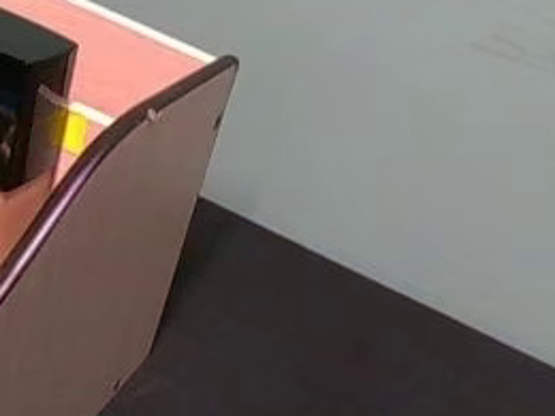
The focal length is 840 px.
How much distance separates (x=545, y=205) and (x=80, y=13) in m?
0.255

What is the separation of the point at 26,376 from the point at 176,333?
0.141 metres

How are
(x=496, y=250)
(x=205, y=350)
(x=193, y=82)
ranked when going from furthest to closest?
1. (x=496, y=250)
2. (x=205, y=350)
3. (x=193, y=82)

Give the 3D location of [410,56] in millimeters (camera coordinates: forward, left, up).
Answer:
(429, -69, 78)

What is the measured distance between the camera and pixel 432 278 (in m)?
0.471

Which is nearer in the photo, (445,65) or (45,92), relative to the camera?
(45,92)

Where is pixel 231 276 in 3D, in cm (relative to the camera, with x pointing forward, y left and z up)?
(42.7, 2.2, -3.4)

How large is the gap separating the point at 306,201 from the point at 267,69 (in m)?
0.078

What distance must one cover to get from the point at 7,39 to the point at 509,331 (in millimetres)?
330

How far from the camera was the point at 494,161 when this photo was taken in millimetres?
432

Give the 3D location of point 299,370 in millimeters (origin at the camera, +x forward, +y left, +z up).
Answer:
(381, -11, -73)

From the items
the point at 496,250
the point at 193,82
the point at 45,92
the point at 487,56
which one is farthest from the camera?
the point at 496,250

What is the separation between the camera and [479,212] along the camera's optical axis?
445mm

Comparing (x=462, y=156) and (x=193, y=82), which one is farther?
(x=462, y=156)

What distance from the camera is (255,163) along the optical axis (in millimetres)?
487

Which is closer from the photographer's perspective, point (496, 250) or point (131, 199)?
point (131, 199)

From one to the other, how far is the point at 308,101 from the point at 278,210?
7.0cm

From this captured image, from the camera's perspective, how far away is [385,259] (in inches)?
18.79

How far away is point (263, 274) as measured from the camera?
1.432ft

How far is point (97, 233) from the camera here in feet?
0.792

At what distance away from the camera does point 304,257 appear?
1.508 ft

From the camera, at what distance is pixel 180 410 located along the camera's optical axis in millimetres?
339

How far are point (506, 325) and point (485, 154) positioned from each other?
10.1 centimetres
